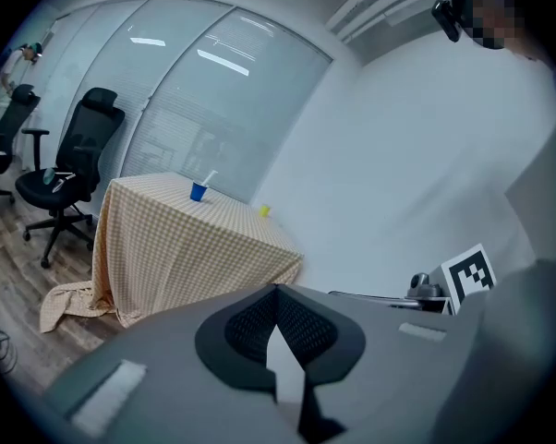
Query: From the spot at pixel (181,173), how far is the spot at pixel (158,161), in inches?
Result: 8.2 inches.
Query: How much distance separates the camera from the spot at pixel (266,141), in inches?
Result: 38.2 inches.
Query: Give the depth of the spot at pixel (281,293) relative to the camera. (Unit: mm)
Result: 97 millimeters.
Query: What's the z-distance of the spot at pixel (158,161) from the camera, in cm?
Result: 77.6 centimeters.
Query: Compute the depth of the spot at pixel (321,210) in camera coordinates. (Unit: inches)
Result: 25.9 inches.
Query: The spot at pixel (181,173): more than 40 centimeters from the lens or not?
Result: Yes.
